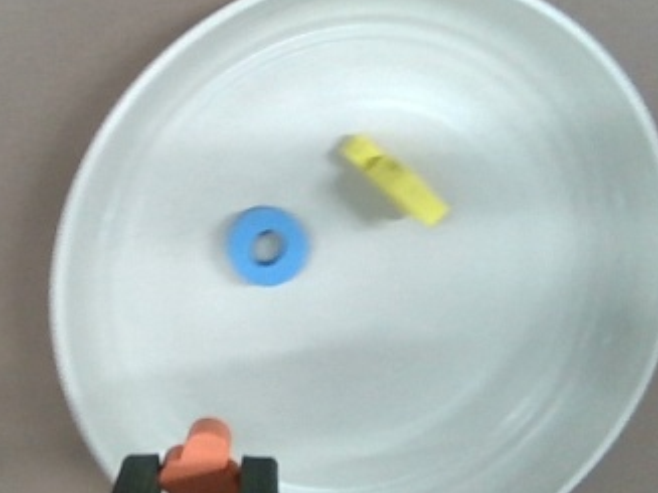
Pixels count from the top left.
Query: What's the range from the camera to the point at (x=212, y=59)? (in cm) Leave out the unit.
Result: 22.1
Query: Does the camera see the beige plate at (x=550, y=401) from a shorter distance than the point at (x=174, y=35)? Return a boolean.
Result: False
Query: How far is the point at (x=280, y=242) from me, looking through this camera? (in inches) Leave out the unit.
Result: 9.9
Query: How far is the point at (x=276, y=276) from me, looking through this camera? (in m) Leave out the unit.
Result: 0.250
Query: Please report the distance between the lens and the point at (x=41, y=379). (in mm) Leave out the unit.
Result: 248
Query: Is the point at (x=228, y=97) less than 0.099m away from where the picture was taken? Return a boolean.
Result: False
